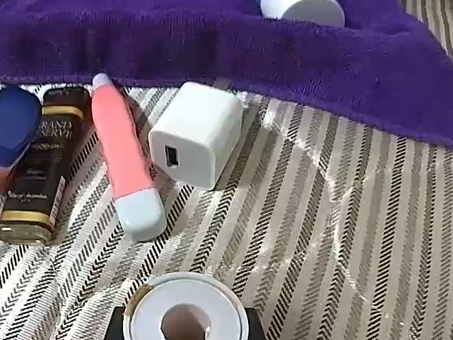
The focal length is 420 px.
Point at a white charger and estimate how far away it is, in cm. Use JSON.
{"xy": [193, 140], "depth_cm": 14.1}
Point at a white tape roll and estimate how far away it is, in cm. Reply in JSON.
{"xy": [185, 334], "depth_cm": 10.5}
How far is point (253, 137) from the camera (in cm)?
17.2
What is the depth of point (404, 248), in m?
0.140
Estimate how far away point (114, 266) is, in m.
0.144
